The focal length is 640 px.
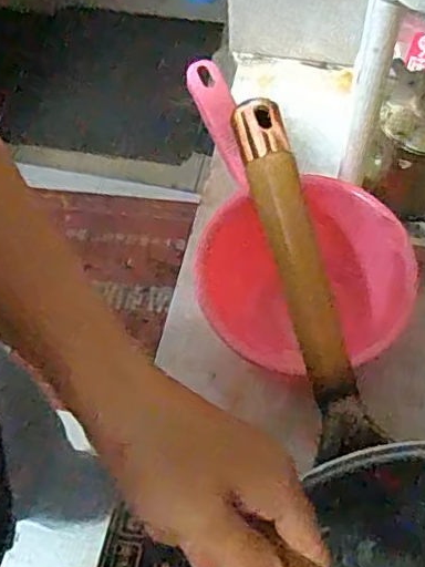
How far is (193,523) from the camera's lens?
9.83 inches

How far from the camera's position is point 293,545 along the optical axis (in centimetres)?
27.8

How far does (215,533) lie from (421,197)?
378 mm

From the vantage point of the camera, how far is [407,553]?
397 mm

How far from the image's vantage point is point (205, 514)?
0.820 ft

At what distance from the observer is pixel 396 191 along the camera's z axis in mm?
545

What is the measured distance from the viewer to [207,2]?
0.63 metres

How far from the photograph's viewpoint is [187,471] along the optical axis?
9.82 inches

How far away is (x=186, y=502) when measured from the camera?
0.25 meters

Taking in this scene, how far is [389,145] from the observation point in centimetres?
48.8

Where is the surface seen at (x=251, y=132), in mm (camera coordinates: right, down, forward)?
(25, -95, 391)

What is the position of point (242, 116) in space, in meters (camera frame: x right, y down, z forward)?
(0.019, -0.105, 0.393)

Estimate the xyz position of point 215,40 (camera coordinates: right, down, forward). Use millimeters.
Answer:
(3, -259, 663)
